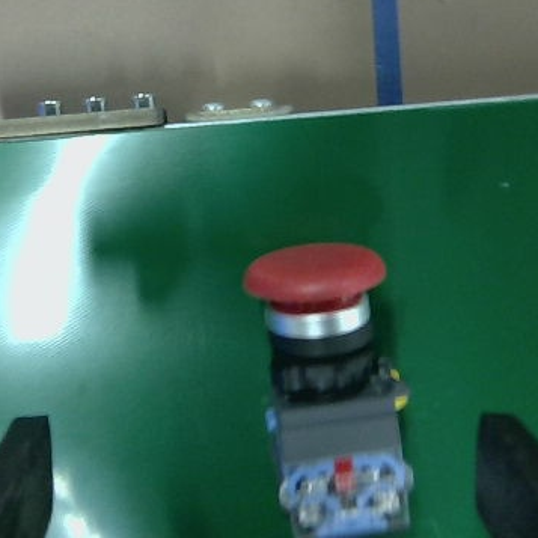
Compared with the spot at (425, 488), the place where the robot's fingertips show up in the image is higher.
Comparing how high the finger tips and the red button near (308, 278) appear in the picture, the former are lower.
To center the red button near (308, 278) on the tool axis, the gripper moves 14 mm to the right and 24 mm up.
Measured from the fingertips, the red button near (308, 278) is 53 mm away.
